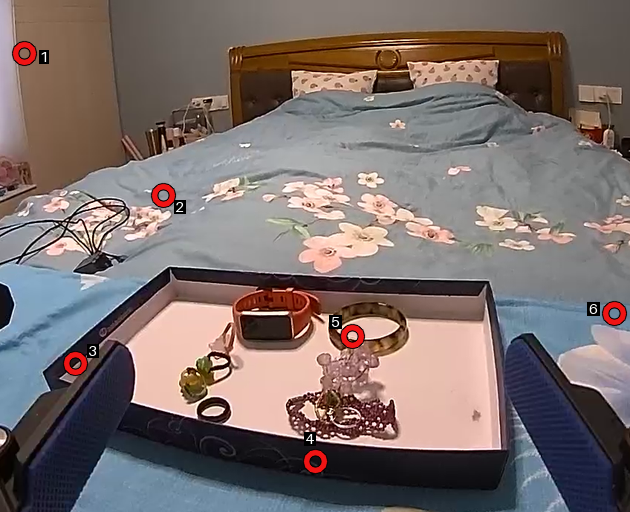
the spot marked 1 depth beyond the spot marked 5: 1.637 m
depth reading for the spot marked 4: 0.226 m
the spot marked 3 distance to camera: 0.305 m
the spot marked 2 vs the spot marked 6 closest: the spot marked 6
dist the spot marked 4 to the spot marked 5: 0.144 m
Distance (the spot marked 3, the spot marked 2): 0.905 m
